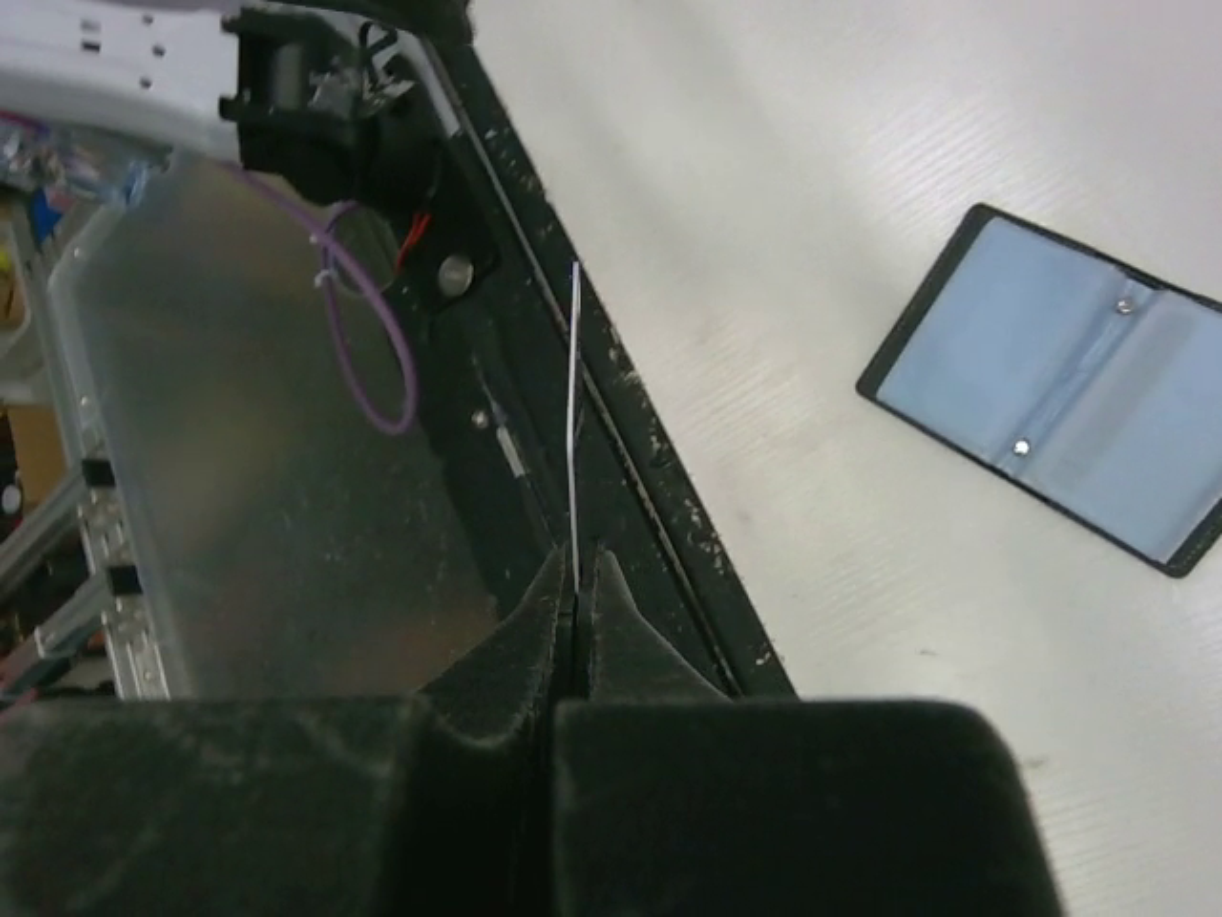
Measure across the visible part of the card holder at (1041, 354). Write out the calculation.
Actual span ≈ 10.1 cm
Edges: (1022, 486), (1145, 275)
Span in the image = √((1145 − 1022)² + (486 − 275)²) = 244 px
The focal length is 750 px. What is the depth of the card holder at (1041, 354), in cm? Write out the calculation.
Distance = focal length × actual span / span in the image = 750 × 10.1 / 244 = 31.0 cm
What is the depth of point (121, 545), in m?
0.722
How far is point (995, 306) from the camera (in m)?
0.339
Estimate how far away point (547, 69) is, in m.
0.485
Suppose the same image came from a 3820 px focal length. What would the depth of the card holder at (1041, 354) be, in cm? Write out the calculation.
Distance = focal length × actual span / span in the image = 3820 × 10.1 / 244 = 158.1 cm
